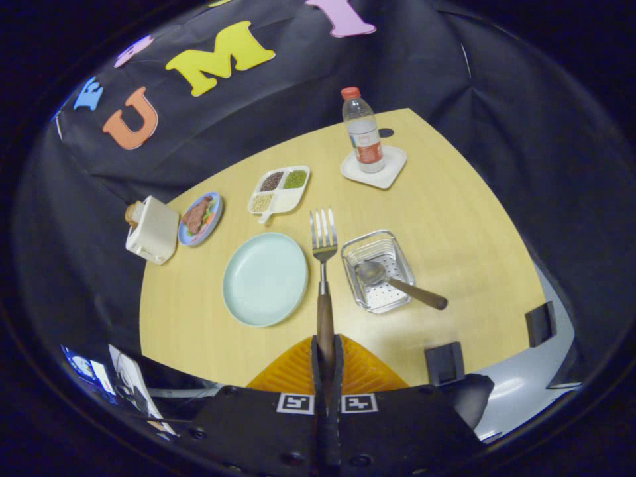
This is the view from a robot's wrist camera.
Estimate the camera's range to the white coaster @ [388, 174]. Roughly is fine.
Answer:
The depth is 42 centimetres.
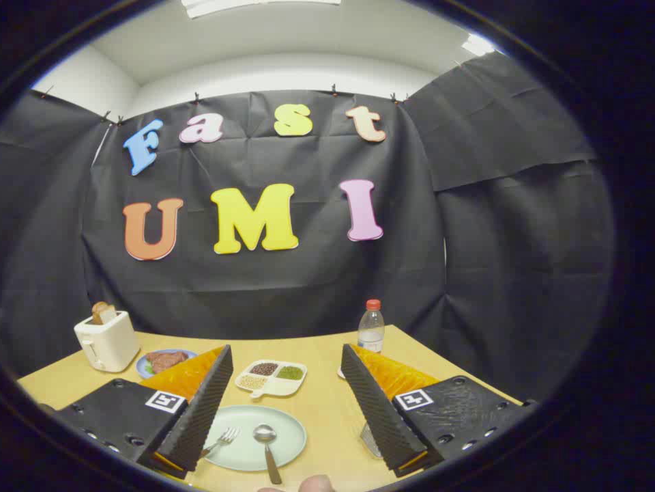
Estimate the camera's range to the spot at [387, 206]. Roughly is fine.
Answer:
The depth is 101 centimetres.
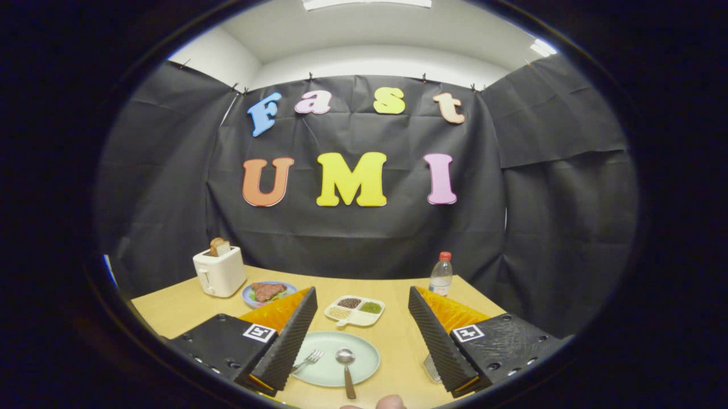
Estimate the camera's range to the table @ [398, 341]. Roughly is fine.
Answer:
The depth is 32 centimetres.
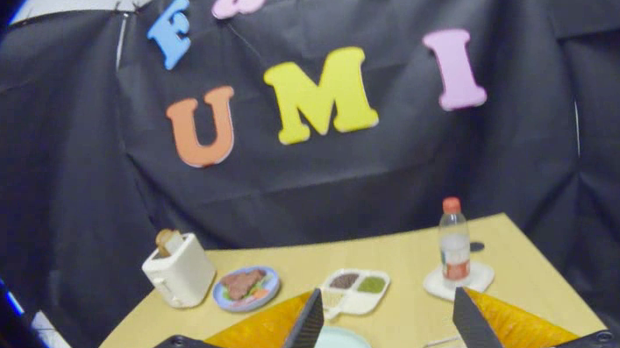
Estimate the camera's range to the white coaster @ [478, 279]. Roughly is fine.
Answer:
The depth is 47 centimetres.
